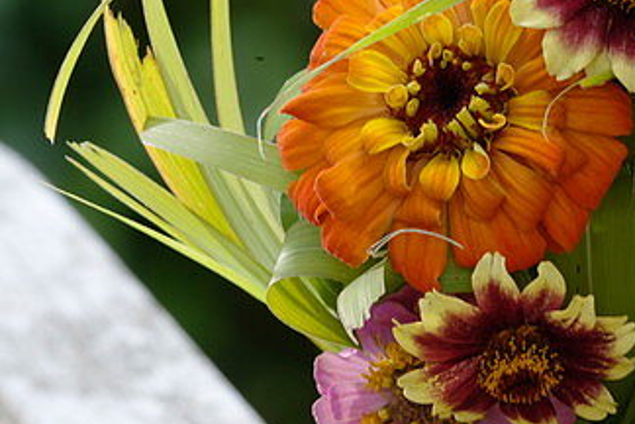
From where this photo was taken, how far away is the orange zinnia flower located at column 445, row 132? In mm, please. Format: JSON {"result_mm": 786}
